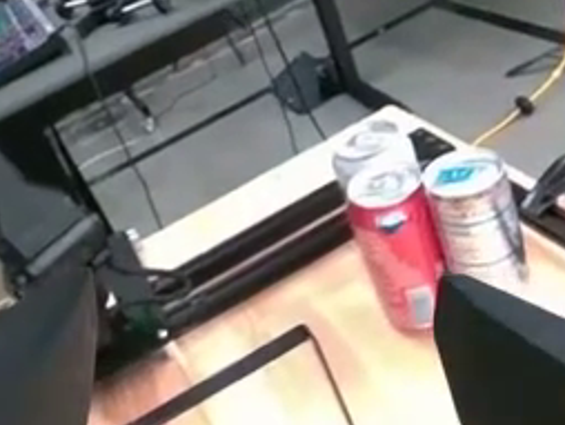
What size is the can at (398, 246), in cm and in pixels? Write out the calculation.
Physical size ≈ 12.9 cm
Opposite edges: (374, 162), (421, 327)
Size in pixels = √((421 − 374)² + (327 − 162)²) = 172 px
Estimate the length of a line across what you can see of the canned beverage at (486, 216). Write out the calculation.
Physical size ≈ 4.9 cm
Opposite edges: (439, 230), (514, 209)
Size in pixels = √((514 − 439)² + (230 − 209)²) = 78 px
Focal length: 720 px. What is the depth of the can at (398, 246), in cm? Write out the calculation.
Depth = focal length × physical size ÷ size in pixels = 720 × 12.9 ÷ 172 = 54.0 cm
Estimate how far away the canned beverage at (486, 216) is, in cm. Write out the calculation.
Depth = focal length × physical size ÷ size in pixels = 720 × 4.9 ÷ 78 = 45.2 cm
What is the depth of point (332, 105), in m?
2.829
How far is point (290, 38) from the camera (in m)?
3.497
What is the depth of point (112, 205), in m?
2.833
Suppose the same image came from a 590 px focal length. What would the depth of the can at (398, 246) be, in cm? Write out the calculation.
Depth = focal length × physical size ÷ size in pixels = 590 × 12.9 ÷ 172 = 44.2 cm
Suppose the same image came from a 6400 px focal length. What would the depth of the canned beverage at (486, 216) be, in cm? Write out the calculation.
Depth = focal length × physical size ÷ size in pixels = 6400 × 4.9 ÷ 78 = 402.1 cm
